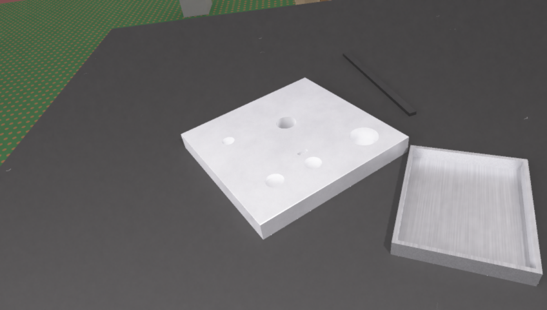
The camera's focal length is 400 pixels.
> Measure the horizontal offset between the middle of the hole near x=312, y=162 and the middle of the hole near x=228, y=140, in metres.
0.111 meters
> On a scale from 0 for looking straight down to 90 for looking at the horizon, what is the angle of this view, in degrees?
51 degrees
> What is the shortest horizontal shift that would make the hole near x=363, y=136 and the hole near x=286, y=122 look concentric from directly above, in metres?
0.097 meters
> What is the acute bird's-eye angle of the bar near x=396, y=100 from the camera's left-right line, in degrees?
73 degrees
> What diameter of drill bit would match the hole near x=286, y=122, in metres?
0.025 meters
